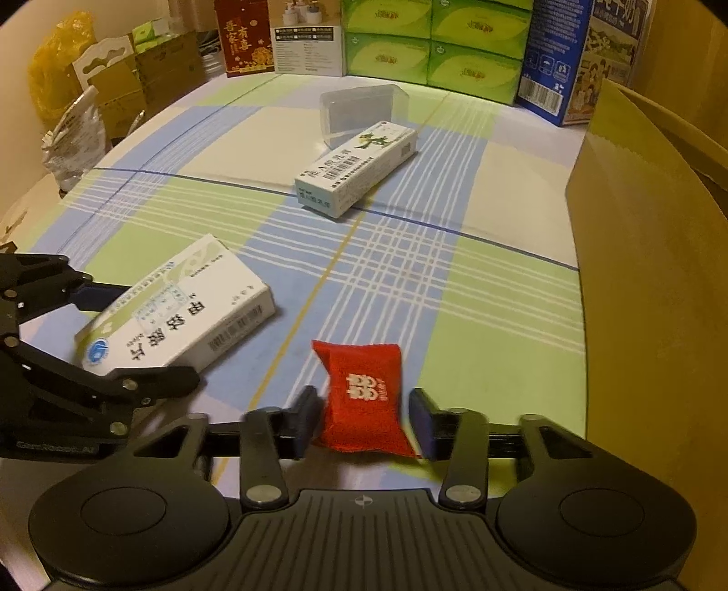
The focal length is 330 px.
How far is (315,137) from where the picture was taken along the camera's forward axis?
1.085ft

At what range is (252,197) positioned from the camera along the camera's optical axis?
0.275 m

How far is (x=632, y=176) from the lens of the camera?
0.140 meters

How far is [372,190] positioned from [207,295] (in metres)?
0.163

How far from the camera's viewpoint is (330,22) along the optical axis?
1.223 ft

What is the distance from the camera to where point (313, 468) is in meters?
0.153

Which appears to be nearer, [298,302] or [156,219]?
[298,302]

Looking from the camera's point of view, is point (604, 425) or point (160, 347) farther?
point (160, 347)

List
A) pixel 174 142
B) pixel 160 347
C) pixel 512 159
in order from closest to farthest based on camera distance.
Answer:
1. pixel 160 347
2. pixel 512 159
3. pixel 174 142

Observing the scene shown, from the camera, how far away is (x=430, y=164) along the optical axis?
298 millimetres

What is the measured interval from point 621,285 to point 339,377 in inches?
6.31

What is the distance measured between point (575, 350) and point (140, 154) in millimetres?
513

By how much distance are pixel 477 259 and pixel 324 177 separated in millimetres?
128

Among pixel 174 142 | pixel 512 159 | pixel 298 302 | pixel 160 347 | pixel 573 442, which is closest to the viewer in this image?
pixel 573 442

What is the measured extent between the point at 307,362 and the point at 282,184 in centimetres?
17.6

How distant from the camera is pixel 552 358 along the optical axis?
18.6 cm

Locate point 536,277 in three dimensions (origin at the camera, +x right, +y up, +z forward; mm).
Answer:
(125, 26, 222)

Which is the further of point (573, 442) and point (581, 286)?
point (581, 286)

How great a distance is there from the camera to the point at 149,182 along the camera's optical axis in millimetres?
302

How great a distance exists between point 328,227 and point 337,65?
381 mm

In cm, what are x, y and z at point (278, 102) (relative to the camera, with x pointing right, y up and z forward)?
(-11.6, 29.5, 39.7)

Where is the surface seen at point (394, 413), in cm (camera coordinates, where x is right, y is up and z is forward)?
(1.3, -4.0, 13.5)

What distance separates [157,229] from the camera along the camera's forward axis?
10.07 inches
